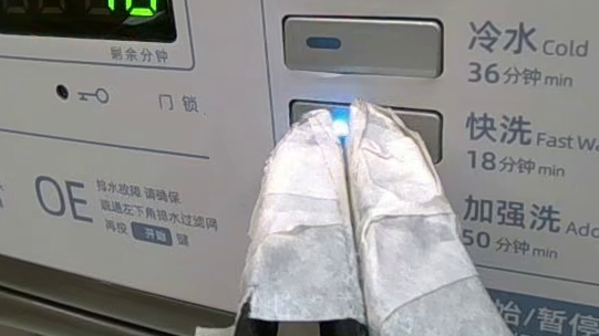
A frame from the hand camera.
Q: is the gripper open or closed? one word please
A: closed
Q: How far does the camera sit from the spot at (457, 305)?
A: Roughly 9.1 cm.
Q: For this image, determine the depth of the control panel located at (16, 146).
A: Its depth is about 18.3 cm.
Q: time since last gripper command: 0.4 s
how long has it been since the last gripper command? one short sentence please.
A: it's been 0.4 s since the last gripper command.
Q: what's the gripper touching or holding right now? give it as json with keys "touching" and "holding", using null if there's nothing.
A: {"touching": "fast wash button", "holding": null}
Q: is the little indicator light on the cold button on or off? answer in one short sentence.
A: the cold button's indicator light is off.
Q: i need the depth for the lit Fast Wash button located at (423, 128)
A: 13.1 cm.
